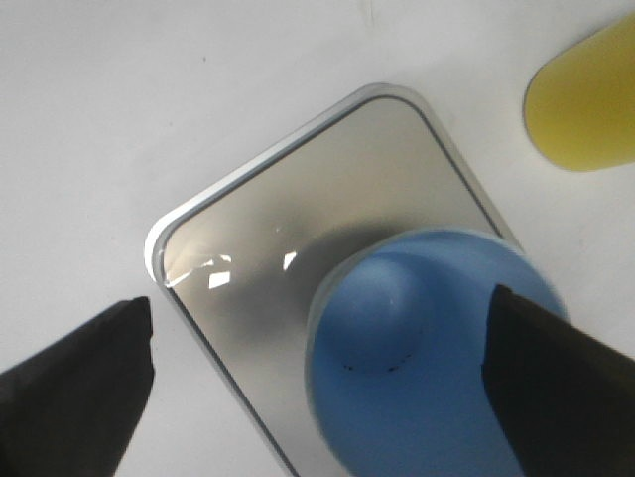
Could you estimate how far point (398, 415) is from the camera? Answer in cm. about 17.0cm
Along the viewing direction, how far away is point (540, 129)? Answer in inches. about 9.6in
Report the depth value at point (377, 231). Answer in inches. about 8.2in
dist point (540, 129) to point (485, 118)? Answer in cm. about 2.6cm
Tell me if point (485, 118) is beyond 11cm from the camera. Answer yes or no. yes
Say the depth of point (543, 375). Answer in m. about 0.083m
